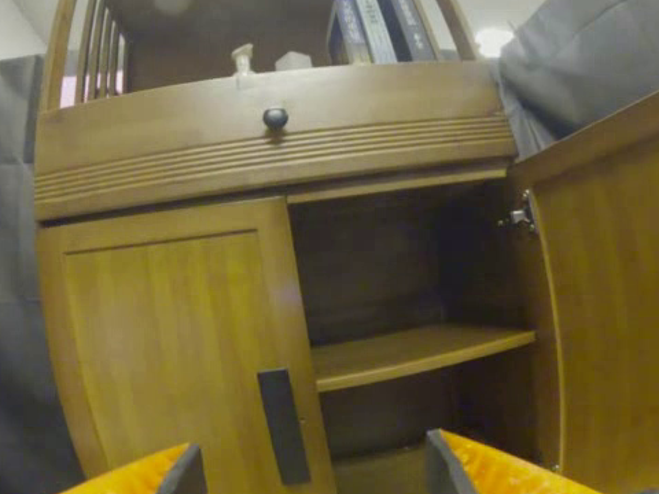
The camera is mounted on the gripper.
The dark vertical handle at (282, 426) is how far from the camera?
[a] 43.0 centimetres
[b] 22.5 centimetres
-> [a] 43.0 centimetres
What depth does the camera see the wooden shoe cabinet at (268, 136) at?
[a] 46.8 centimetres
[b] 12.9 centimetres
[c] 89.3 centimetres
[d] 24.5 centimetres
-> [a] 46.8 centimetres
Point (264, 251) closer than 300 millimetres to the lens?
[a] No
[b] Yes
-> [a] No
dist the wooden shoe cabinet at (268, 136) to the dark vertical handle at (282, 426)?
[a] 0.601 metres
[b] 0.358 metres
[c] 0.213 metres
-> [b] 0.358 metres
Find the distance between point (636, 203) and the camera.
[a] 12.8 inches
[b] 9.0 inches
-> [a] 12.8 inches
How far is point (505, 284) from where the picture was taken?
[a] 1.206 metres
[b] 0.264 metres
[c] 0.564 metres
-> [c] 0.564 metres
